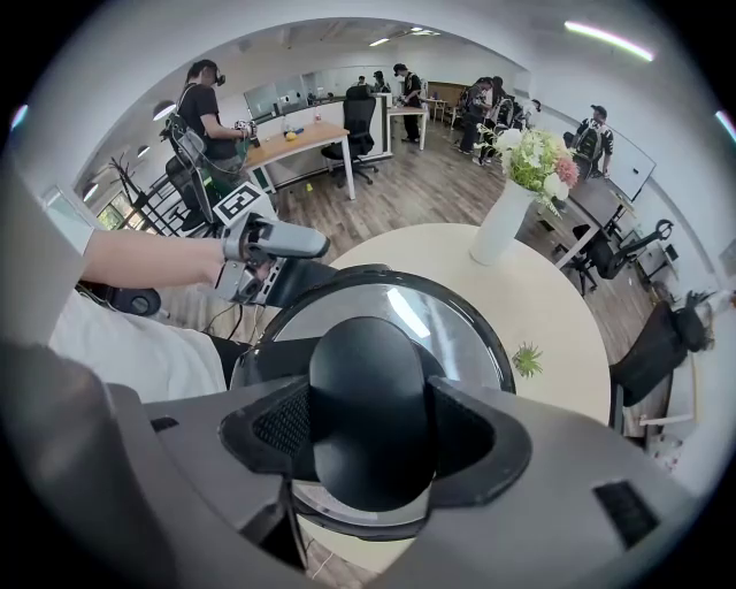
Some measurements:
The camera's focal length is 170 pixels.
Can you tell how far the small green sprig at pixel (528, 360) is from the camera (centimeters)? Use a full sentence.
The camera is separated from the small green sprig at pixel (528, 360) by 25.2 centimeters.
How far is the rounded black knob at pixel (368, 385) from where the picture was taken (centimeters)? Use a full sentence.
From the lens, the rounded black knob at pixel (368, 385) is about 8.9 centimeters away.
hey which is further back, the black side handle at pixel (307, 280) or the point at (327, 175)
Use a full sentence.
Of the black side handle at pixel (307, 280) and the point at (327, 175), the camera is farther from the point at (327, 175).
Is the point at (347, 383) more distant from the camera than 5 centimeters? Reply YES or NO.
YES
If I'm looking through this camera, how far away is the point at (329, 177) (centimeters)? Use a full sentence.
The point at (329, 177) appears at a camera distance of 224.3 centimeters.
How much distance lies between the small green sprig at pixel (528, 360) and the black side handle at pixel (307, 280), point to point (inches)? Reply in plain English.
Straight-line distance, the small green sprig at pixel (528, 360) to the black side handle at pixel (307, 280): 16.6 inches.
